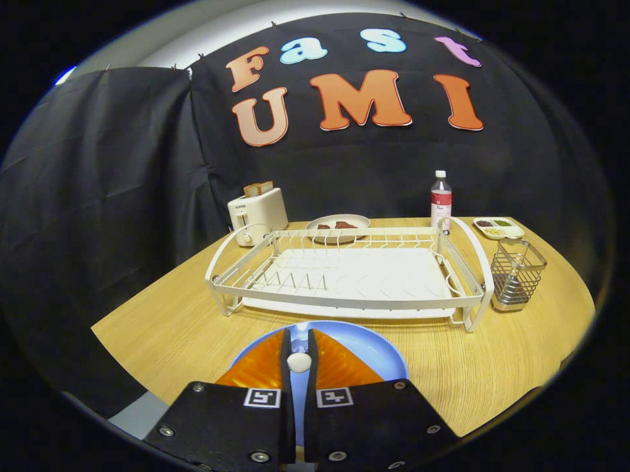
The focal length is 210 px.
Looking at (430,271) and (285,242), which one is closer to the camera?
(430,271)

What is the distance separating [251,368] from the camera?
0.087 metres

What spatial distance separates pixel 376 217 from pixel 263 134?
1.960 ft

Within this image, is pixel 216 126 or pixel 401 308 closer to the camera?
pixel 401 308

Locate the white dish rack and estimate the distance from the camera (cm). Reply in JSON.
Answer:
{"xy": [350, 302], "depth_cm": 24.2}

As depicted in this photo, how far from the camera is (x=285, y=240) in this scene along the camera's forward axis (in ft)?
1.921

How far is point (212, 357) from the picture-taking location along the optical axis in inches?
8.75

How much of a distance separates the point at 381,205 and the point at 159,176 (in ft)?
3.009

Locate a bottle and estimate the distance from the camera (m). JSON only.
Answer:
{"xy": [441, 203], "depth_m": 0.486}

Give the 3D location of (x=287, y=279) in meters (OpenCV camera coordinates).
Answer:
(-0.052, 0.094, 0.394)

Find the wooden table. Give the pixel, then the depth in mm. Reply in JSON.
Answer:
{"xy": [180, 328], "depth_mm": 280}

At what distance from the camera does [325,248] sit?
1.711 ft

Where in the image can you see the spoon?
[298, 362]

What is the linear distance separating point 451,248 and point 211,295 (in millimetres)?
451

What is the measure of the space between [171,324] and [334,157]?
76.2 cm

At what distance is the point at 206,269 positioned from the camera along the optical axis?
0.508m

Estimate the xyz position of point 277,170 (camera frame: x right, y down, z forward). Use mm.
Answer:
(-148, -312, 837)

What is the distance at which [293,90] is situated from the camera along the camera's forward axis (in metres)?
0.659

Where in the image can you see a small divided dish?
[497,226]

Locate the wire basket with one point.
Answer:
(516,272)

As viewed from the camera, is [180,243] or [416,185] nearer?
[416,185]

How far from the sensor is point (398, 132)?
2.066 ft

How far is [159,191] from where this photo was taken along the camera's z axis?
72.2 cm
